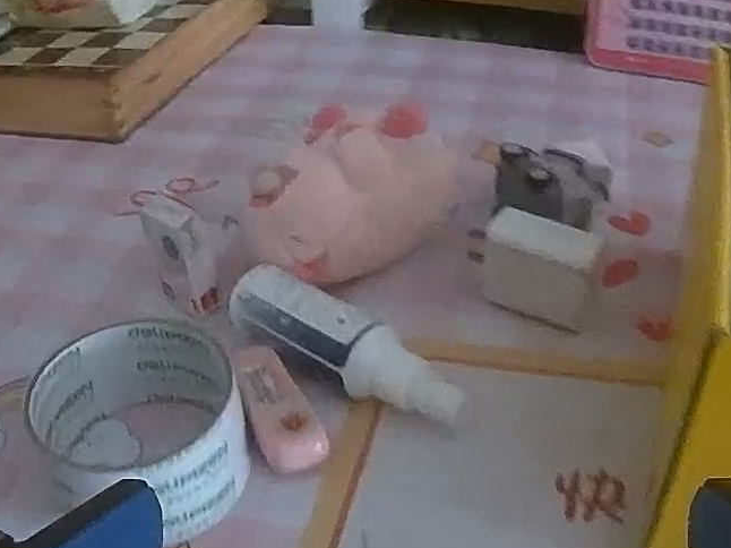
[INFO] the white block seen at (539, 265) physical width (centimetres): 5
